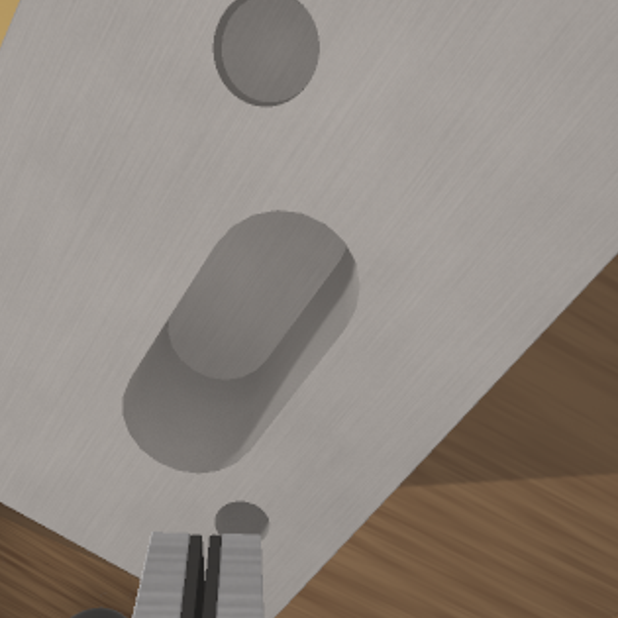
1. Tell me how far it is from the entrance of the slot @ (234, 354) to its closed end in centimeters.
5.7 cm
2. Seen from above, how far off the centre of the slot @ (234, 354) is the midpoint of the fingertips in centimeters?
0.8 cm
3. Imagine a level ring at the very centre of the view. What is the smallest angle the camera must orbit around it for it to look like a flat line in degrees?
70 degrees
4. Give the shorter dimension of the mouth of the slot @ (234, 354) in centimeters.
3.6 cm
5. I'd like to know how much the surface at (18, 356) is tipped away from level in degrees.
0 degrees
